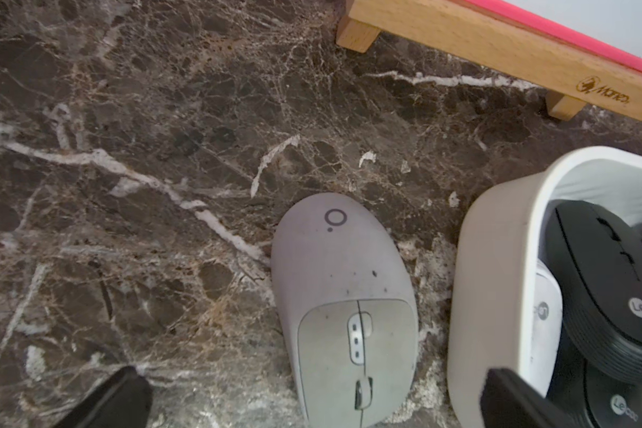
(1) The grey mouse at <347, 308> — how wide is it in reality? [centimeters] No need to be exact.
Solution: 6 centimeters
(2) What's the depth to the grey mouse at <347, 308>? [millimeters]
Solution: That's 154 millimeters.
